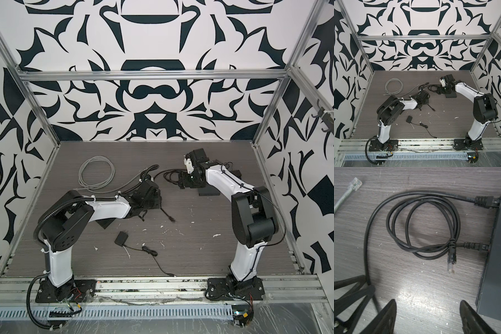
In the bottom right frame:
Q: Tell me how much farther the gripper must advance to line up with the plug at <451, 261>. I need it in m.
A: 0.042 metres from the fingertips.
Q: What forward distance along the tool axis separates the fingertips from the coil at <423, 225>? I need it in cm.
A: 11.0 centimetres in the pointing direction.
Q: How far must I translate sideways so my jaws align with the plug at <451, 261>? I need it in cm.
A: Around 3.2 centimetres right.
